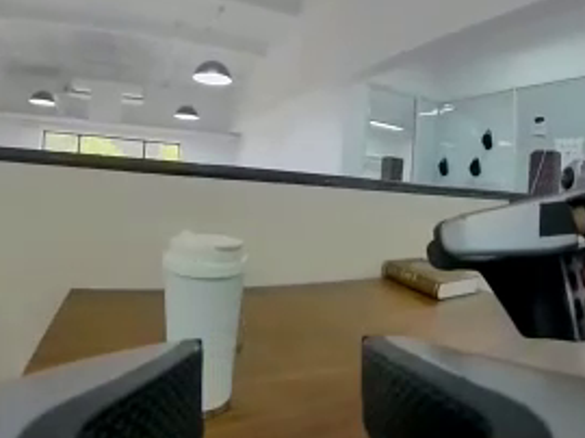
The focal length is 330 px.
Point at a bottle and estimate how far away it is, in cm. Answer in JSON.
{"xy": [202, 319], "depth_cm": 29.5}
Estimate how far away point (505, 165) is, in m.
3.79
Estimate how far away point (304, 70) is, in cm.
468.2
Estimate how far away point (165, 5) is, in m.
4.21
